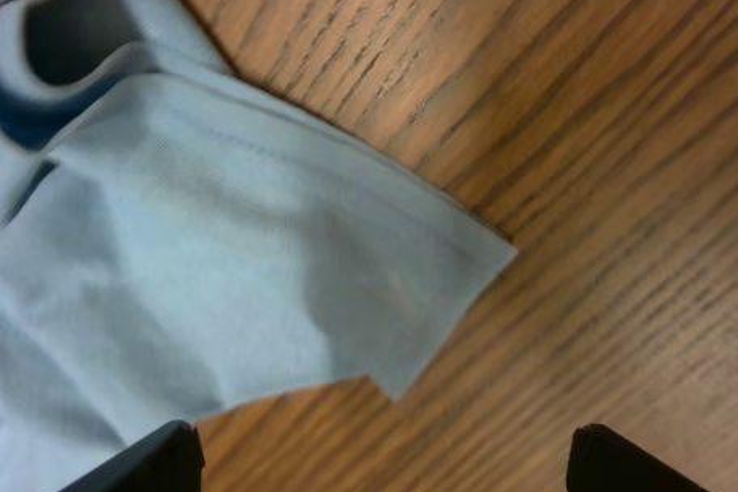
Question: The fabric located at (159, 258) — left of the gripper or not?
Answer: Yep.

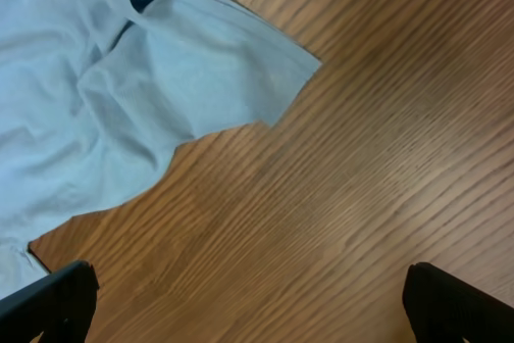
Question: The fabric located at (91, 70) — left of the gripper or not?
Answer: Yep.

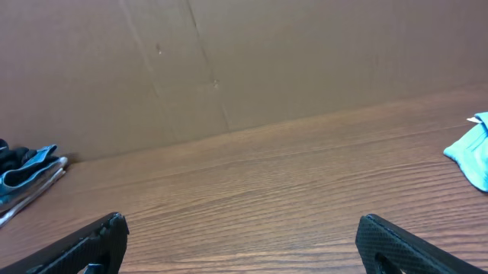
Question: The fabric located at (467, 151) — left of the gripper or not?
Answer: Nope.

